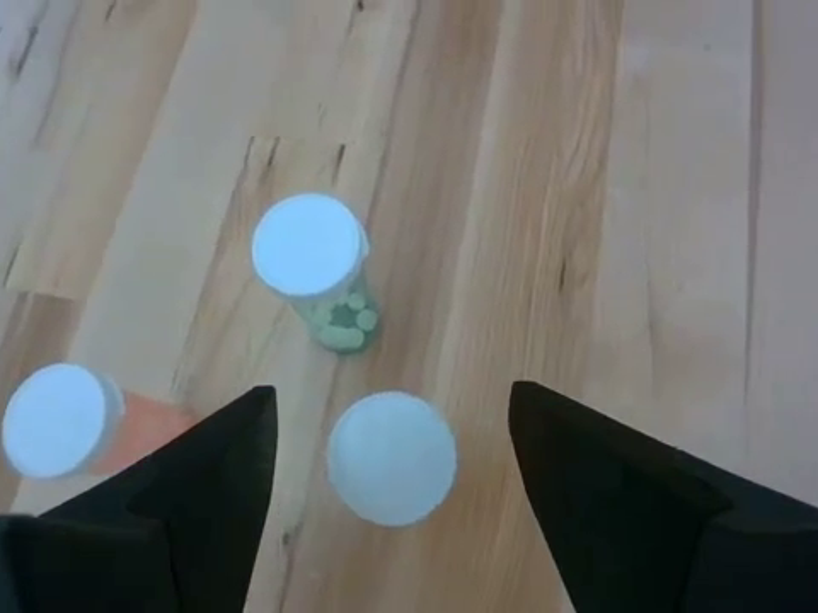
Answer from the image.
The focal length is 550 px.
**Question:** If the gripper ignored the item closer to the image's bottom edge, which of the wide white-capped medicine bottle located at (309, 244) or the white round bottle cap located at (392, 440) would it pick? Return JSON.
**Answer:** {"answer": "the wide white-capped medicine bottle"}

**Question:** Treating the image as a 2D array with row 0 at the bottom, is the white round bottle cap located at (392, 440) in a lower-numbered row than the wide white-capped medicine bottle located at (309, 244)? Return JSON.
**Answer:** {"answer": "yes"}

